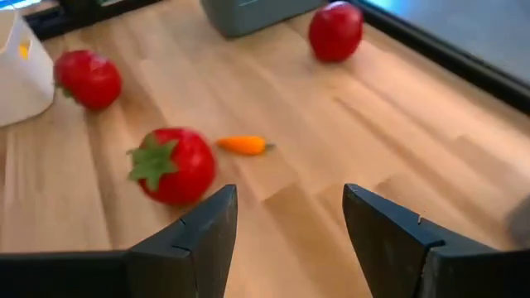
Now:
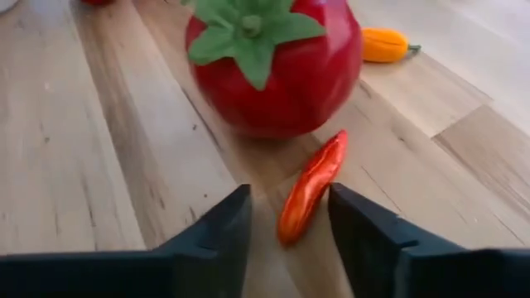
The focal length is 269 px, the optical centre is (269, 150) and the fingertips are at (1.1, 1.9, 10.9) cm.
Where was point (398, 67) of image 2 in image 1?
[259, 157]
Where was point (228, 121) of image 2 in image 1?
[152, 199]
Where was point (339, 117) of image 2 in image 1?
[219, 188]
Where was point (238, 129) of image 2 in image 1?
[157, 202]
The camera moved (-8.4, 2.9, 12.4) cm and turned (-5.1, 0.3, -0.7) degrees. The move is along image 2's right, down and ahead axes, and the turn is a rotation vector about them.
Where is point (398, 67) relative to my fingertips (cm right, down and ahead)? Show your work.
In image 1: (259, 157)
Lens distortion: small
Corrected for the turn = (259, 157) rotated by (5.1, -0.3, 0.7) degrees = (258, 133)
Parallax in x = 258 - 398 = -140 px
Pixels from centre = 258 - 269 = -11 px
Depth = (focal length × move right - pixels from centre × move ahead) / parallax = (269 × (-8.4) - (-11) × 12.4) / (-140) = (-2259.6 - (-136.4)) / (-140) = -2123.2 / (-140) = 15.2 cm
Right of the camera = (x - centre x) × depth / focal length = (398 - 269) × 15.2 / 269 = 7.3 cm
Down from the camera = (y - centre y) × depth / focal length = (67 - 150) × 15.2 / 269 = -4.7 cm
From the fingertips = (right, down, depth) - fingertips = (7.3, -4.7, 15.2) - (1.1, 1.9, 10.9) = (6.2, -6.6, 4.3) cm
Between the fingers? no
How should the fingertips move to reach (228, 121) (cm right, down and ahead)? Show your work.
In image 1: (152, 199)
Lens distortion: small
Corrected for the turn = (152, 199) rotated by (5.1, -0.3, 0.7) degrees = (151, 173)
Parallax in x = 151 - 228 = -77 px
Pixels from centre = 151 - 269 = -118 px
Depth = (focal length × move right - pixels from centre × move ahead) / parallax = (269 × (-8.4) - (-118) × 12.4) / (-77) = (-2259.6 - (-1463.2)) / (-77) = -796.4 / (-77) = 10.3 cm
Right of the camera = (x - centre x) × depth / focal length = (228 - 269) × 10.3 / 269 = -1.6 cm
Down from the camera = (y - centre y) × depth / focal length = (121 - 150) × 10.3 / 269 = -1.1 cm
From the fingertips = (right, down, depth) - fingertips = (-1.6, -1.1, 10.3) - (1.1, 1.9, 10.9) = (-2.7, -3.0, -0.6) cm
Between the fingers? no
